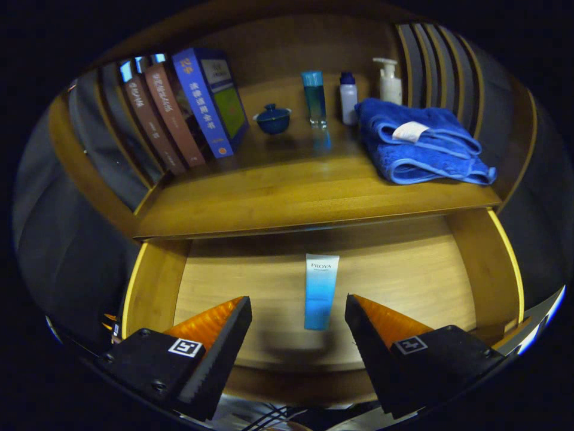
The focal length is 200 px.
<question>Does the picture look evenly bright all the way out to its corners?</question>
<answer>No, the corners fall off to black around the rounded wide-angle view.</answer>
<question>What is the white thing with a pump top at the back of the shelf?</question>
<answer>A pump bottle</answer>
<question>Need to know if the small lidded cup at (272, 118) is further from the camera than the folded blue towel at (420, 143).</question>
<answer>yes</answer>
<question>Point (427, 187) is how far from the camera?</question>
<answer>About 7.6 in.</answer>
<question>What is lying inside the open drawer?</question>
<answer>A blue-and-white tube</answer>
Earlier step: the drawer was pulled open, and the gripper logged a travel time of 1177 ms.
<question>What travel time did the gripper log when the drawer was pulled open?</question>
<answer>1177 ms</answer>
